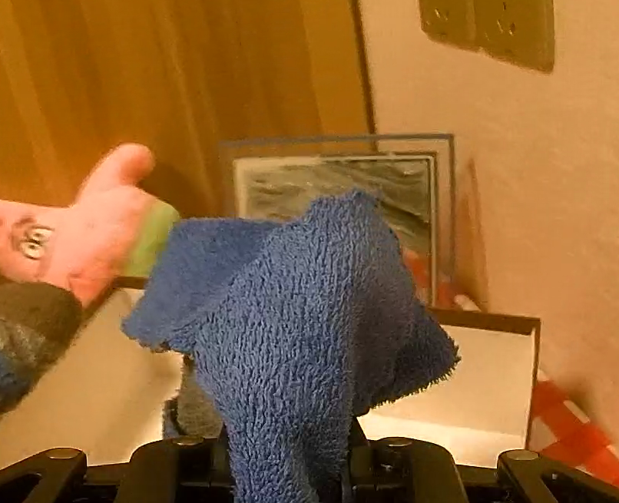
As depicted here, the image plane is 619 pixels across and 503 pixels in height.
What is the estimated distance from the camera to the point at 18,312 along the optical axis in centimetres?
23.7

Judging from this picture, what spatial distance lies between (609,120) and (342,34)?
358mm

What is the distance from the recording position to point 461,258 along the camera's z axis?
22.16 inches

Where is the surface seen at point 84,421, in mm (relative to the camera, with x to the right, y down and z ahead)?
(-183, 137, 426)

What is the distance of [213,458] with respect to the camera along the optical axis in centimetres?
9.3

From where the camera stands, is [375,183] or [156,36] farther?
[156,36]

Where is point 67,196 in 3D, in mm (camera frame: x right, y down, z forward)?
(-254, -59, 567)

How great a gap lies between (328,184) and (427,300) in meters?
0.134

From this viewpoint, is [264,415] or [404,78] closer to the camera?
[264,415]

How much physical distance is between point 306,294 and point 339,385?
0.016 meters

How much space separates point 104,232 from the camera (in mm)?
497

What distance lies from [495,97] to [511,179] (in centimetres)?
6.6

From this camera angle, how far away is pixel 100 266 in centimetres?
48.6

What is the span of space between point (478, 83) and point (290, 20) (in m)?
0.231

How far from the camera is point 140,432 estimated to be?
1.525 ft

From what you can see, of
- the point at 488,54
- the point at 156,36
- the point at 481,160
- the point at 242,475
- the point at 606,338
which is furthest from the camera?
the point at 156,36

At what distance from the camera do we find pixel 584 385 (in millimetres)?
404

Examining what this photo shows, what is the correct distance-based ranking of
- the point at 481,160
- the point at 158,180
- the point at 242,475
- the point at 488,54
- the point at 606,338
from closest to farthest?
the point at 242,475, the point at 606,338, the point at 488,54, the point at 481,160, the point at 158,180

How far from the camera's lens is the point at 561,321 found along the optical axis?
420mm

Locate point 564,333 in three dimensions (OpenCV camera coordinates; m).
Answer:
(0.203, 0.063, 0.422)

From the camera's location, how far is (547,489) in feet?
0.246

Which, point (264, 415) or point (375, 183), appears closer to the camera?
point (264, 415)

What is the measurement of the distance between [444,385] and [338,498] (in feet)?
1.038
